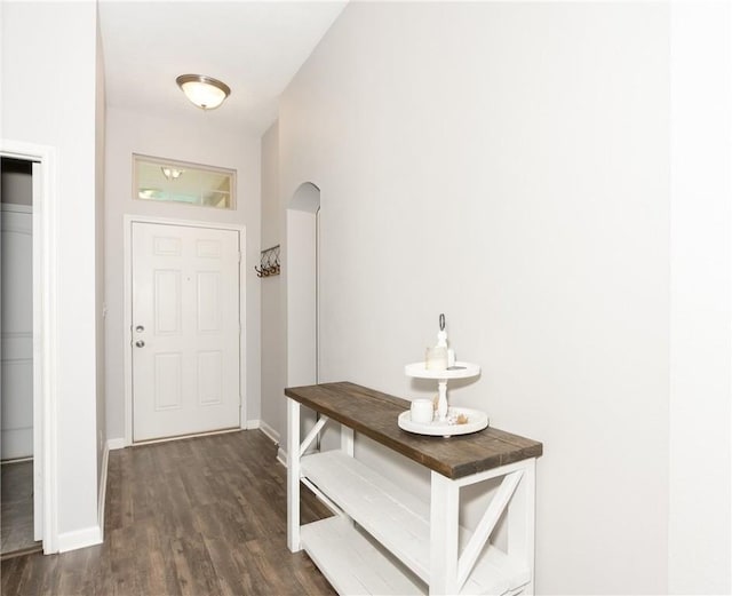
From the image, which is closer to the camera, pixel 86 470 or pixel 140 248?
pixel 86 470

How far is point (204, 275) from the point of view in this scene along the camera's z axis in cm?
420

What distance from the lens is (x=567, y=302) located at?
50.7 inches

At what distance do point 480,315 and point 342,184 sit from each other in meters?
1.32

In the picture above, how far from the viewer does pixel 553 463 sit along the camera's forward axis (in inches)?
53.3

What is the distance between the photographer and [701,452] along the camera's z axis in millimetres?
1008

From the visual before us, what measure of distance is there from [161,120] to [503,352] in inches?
153

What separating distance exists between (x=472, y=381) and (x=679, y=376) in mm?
720

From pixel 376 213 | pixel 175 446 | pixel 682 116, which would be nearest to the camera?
pixel 682 116

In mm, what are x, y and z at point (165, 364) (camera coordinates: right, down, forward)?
(-1828, 604, 4047)

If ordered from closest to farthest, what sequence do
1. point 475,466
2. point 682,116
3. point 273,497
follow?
1. point 682,116
2. point 475,466
3. point 273,497

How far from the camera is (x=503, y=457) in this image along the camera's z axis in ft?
4.24

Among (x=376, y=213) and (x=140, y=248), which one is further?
(x=140, y=248)

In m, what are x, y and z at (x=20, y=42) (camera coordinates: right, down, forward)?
(-1.71, -1.26, 2.20)

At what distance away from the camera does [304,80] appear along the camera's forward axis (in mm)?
3109

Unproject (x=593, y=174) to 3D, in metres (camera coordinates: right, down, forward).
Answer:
(0.62, -0.34, 1.22)

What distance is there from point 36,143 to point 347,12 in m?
1.79

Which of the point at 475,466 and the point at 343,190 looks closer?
the point at 475,466

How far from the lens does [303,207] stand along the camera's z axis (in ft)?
11.1

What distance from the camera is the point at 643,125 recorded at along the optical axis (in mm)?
1092

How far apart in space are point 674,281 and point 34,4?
3017 mm

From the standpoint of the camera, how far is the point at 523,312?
143cm

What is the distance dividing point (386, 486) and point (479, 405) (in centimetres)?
68
